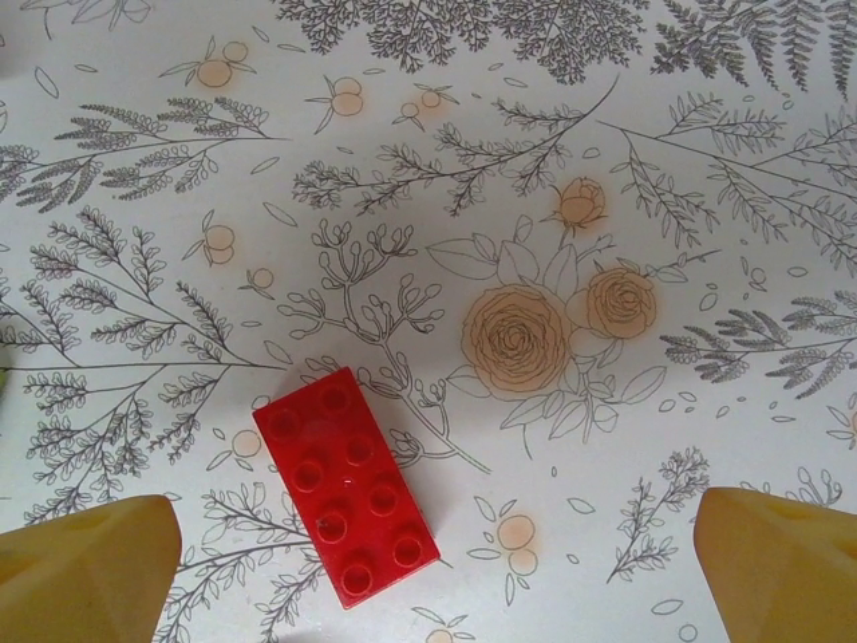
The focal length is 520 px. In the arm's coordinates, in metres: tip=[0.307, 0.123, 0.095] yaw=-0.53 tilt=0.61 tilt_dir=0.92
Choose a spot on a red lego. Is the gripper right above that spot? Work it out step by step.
Red lego: at (362, 516)
Where the gripper would land: (416, 469)
Error right in the image: about -0.017 m
Error up in the image: about -0.011 m
Image right, in the arm's axes = (cos(yaw), sin(yaw)) = (cos(-0.53), sin(-0.53)) = (0.863, -0.506)
Image up, in the arm's axes = (-sin(yaw), cos(yaw)) = (0.506, 0.863)
Move = error right * image right + error up * image up = -0.017 * (0.863, -0.506) + (-0.011) * (0.506, 0.863) = (-0.020, -0.001) m
Target = tip + move = (0.307, 0.123) + (-0.020, -0.001) = (0.287, 0.122) m
Length of the move = sqrt((-0.020)^2 + (-0.001)^2) = 0.02002 m
Lined up (within 0.02 m)? 0.02002 >= 0.02, so no
